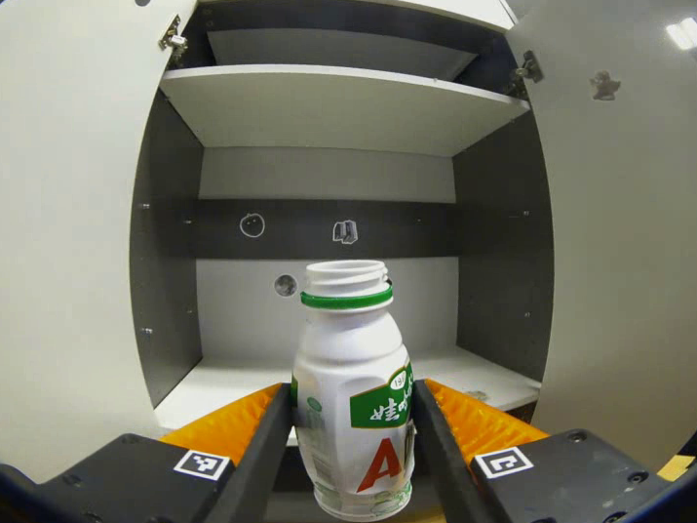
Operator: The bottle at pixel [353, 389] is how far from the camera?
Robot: Around 11.8cm.
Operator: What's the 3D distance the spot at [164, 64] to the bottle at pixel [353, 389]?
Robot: It comes to 38.4cm.
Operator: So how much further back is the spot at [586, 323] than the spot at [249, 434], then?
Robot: By about 17.5cm.
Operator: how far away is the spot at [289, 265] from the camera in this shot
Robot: Roughly 55.4cm from the viewpoint.
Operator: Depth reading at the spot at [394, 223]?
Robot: Maybe 58.9cm.
